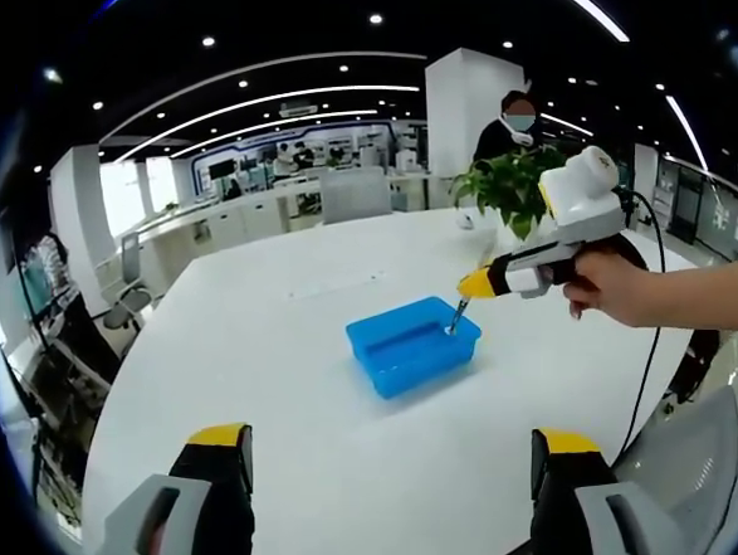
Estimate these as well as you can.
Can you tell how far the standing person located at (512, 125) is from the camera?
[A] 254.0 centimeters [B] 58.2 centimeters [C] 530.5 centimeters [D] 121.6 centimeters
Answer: [D] 121.6 centimeters
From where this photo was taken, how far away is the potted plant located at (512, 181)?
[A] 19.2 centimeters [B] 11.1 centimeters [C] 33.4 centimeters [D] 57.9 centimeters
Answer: [D] 57.9 centimeters
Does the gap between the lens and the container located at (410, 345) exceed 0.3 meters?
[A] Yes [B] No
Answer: [A] Yes
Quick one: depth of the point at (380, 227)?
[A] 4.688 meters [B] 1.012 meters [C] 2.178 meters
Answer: [B] 1.012 meters
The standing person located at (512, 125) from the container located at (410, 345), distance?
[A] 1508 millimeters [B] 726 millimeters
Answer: [A] 1508 millimeters
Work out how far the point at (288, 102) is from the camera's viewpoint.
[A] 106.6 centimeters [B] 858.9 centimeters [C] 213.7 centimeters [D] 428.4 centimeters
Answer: [D] 428.4 centimeters
